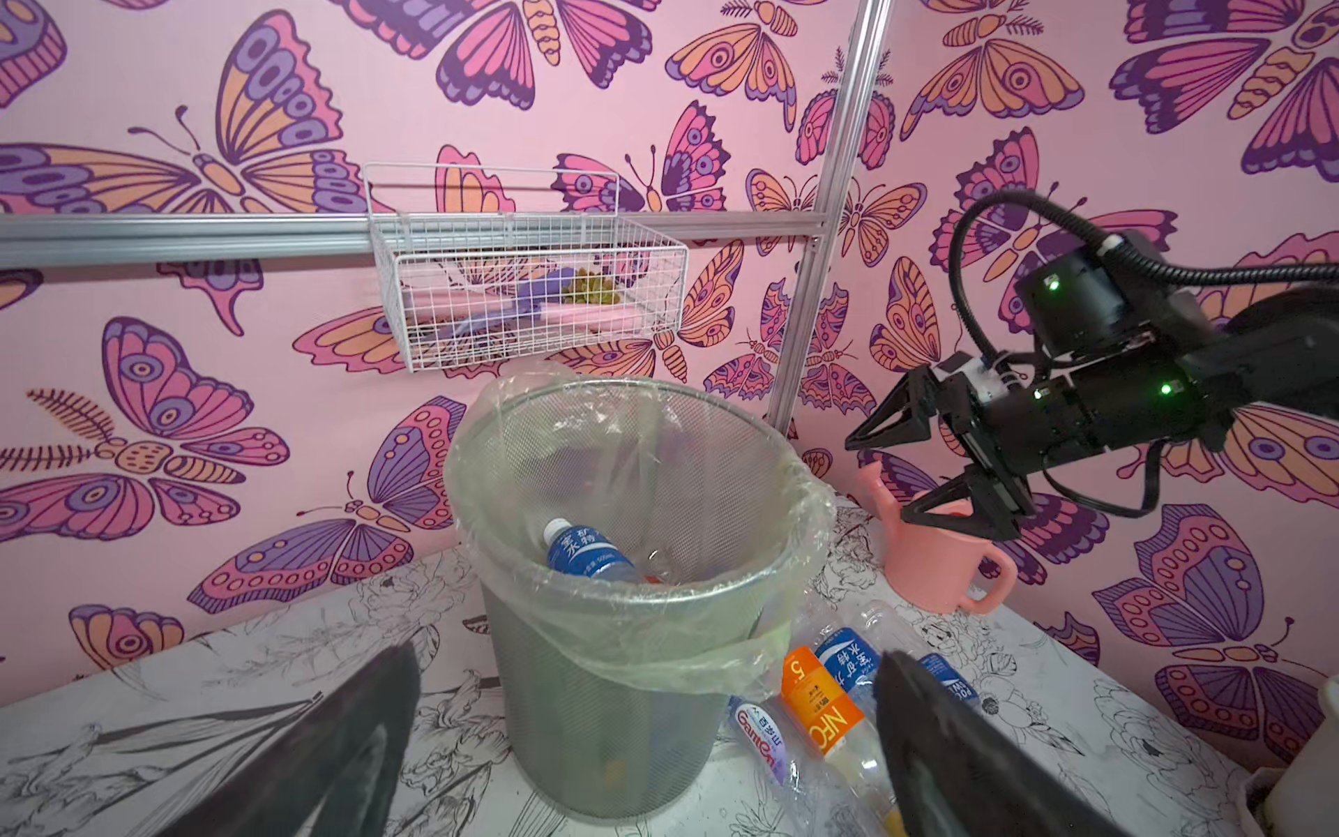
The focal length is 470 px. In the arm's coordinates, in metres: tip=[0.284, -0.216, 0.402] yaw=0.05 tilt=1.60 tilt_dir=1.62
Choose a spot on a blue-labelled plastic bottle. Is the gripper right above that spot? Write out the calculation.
Blue-labelled plastic bottle: at (586, 553)
Where the gripper would land: below the image
Error right in the image ≈ -0.038 m
Error up in the image ≈ 0.259 m
Image right, in the arm's axes = (cos(yaw), sin(yaw)) = (cos(0.05), sin(0.05)) = (0.999, 0.050)
Image up, in the arm's axes = (-sin(yaw), cos(yaw)) = (-0.050, 0.999)
Move = error right * image right + error up * image up = -0.038 * (0.999, 0.050) + 0.259 * (-0.050, 0.999) = (-0.051, 0.257) m
Target = tip + move = (0.284, -0.216) + (-0.051, 0.257) = (0.233, 0.041) m
Length of the move = sqrt((-0.051)^2 + 0.257^2) = 0.262 m
Lined up (within 0.02 m)? 0.262 >= 0.02, so no
